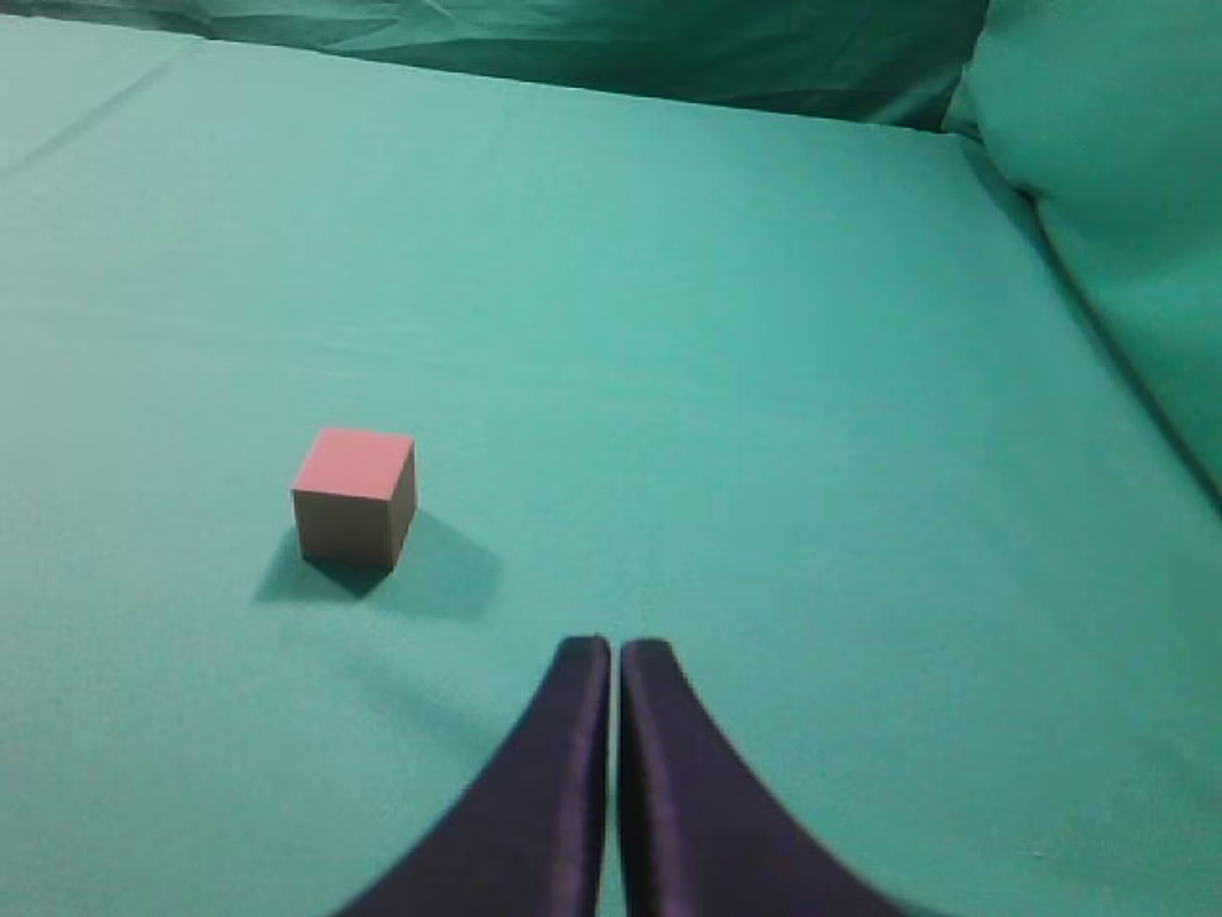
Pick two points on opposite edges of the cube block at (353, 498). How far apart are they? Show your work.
Actual span ≈ 4.3 cm
Opposite edges: (339, 564), (368, 430)
Apparent span = sqrt((368 - 339)^2 + (564 - 430)^2) = 137 px
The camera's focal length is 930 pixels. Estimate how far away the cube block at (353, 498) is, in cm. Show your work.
Distance from the camera = focal length * actual span / apparent span = 930 * 4.3 / 137 = 29.2 cm
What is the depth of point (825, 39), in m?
0.649
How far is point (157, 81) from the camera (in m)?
0.607
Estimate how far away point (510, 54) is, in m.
0.673
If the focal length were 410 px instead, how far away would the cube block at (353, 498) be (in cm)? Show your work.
Distance from the camera = focal length * actual span / apparent span = 410 * 4.3 / 137 = 12.9 cm
